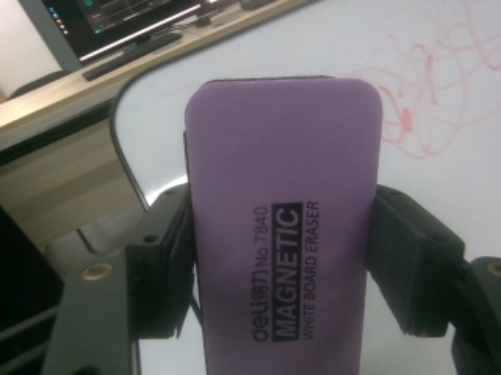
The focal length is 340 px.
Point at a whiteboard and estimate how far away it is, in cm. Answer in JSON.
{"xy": [470, 63], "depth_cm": 19.9}
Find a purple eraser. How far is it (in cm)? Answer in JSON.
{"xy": [282, 135], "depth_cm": 8.5}
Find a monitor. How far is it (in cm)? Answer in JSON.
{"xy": [86, 27], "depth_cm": 156.6}
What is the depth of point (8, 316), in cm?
116.7
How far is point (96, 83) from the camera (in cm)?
133.3
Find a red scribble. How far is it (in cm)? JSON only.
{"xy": [446, 80], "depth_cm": 19.7}
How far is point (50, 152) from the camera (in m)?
1.139
